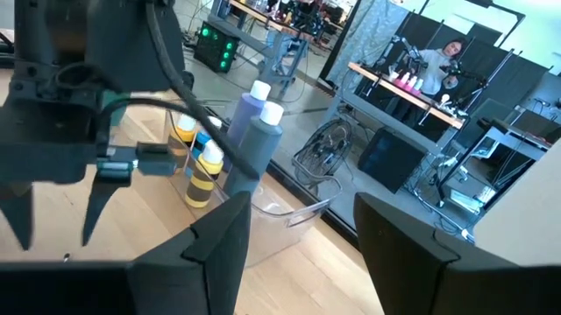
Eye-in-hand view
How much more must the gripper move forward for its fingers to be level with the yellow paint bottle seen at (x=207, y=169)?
0.246 m

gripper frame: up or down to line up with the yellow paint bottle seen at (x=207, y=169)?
down

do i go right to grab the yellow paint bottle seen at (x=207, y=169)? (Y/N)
N

